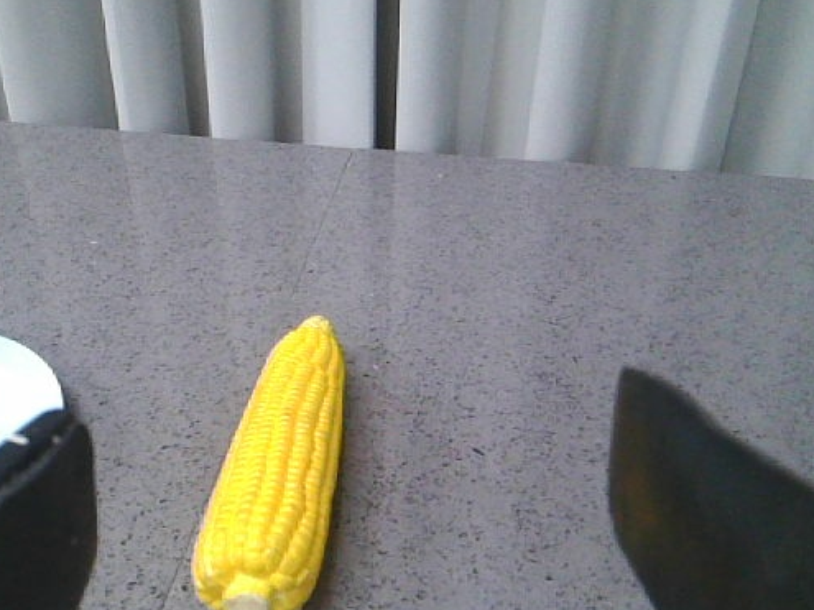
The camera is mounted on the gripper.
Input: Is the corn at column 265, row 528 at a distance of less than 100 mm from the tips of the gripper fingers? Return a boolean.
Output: false
